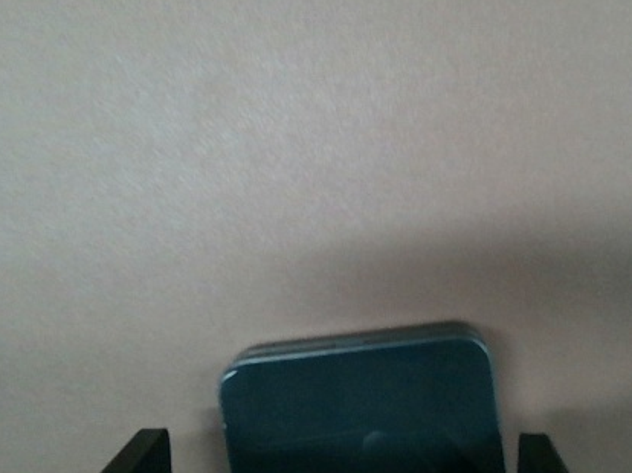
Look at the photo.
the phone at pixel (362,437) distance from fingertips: 0.9 cm.
